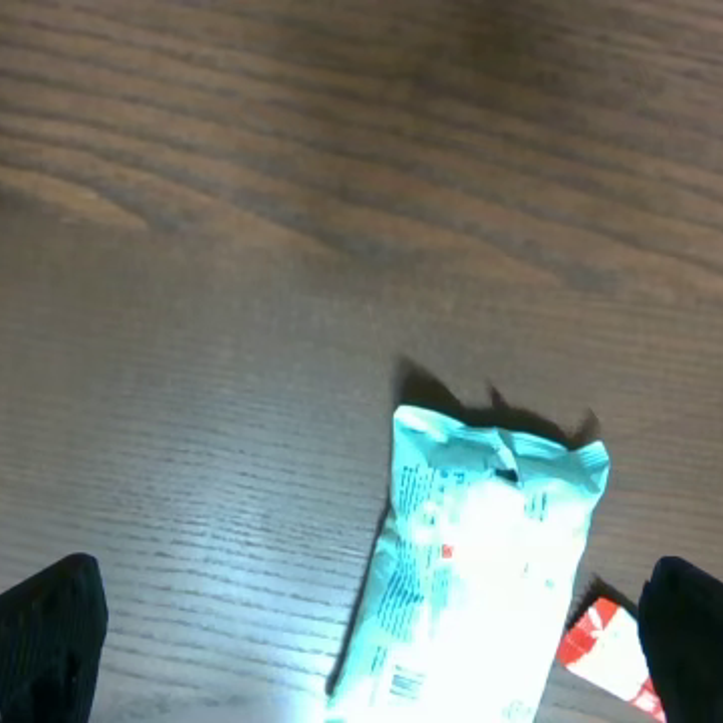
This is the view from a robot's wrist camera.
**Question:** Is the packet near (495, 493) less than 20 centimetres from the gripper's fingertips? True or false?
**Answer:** True

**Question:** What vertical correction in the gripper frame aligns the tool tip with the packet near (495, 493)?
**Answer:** Down: 7.2 centimetres

